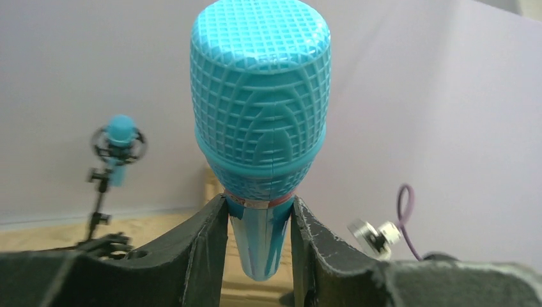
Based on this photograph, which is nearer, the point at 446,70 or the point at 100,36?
the point at 100,36

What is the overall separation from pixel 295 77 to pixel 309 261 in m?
0.049

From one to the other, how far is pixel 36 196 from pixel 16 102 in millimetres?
236

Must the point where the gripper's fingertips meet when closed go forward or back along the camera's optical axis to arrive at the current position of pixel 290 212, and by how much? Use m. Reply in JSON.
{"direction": "back", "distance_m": 0.021}

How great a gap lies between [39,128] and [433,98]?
96.0cm

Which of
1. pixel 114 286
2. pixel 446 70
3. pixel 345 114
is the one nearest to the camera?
pixel 114 286

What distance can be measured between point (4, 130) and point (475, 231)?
1.065 metres

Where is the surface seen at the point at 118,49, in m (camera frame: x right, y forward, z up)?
(-0.305, 0.529, 0.207)

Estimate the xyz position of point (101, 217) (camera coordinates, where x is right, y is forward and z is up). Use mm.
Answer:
(-349, 548, -124)

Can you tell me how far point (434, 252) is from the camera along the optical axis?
75.3 centimetres

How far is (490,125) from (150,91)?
82.8 cm

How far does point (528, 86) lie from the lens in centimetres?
63.3

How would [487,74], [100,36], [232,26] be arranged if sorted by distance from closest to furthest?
[232,26] < [100,36] < [487,74]

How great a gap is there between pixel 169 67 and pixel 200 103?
1.948ft

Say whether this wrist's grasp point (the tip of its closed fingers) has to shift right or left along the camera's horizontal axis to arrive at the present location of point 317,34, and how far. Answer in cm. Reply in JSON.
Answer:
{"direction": "right", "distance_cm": 1.9}

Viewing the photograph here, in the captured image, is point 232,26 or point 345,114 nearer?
point 232,26

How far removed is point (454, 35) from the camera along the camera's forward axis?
2.453 ft

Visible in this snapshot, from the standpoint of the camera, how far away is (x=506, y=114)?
2.171 feet

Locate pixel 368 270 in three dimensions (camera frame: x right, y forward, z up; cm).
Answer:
(1.4, 4.0, -1.7)

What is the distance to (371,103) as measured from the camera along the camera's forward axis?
92.2 centimetres

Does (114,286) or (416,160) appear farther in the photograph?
(416,160)

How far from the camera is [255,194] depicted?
10.4cm

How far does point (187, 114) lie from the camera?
0.702 m

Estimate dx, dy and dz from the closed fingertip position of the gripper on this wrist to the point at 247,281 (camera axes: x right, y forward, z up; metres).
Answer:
(-0.044, 0.369, -0.213)

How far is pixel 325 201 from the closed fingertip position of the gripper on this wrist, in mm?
920

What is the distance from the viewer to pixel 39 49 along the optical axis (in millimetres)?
465

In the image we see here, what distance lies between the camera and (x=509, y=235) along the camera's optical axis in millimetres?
649
